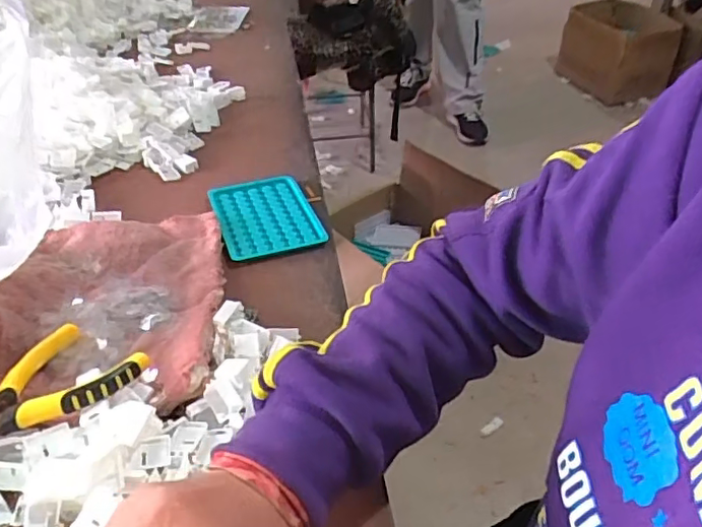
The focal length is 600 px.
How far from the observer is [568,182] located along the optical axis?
0.326 m

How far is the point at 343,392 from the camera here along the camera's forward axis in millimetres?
326

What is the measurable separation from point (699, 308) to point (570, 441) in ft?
0.334

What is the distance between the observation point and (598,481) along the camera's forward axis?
28.5cm

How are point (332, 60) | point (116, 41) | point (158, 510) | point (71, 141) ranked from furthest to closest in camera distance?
point (332, 60), point (116, 41), point (71, 141), point (158, 510)

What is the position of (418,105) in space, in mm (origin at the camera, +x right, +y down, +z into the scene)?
(286, -677, 2551)

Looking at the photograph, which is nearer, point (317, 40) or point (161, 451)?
point (161, 451)

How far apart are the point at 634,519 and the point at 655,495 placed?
0.052ft

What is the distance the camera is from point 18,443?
37.8 cm

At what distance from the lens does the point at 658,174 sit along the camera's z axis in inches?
10.55

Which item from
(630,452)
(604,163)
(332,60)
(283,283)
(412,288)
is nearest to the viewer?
(630,452)

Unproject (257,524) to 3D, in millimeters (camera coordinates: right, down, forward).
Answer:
(-41, 115, 263)

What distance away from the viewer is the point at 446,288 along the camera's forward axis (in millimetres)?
371

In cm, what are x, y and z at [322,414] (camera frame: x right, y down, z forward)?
(-1.5, 8.1, 32.0)

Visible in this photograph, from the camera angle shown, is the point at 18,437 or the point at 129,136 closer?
the point at 18,437

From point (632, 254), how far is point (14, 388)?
0.397 metres

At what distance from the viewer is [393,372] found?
1.130ft

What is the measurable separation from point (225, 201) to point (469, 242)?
33.8 centimetres

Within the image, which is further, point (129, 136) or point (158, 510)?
point (129, 136)

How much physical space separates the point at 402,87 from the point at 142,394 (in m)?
2.300

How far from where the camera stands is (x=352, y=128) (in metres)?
2.538

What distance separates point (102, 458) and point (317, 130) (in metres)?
2.236

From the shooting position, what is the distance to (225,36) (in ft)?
3.513
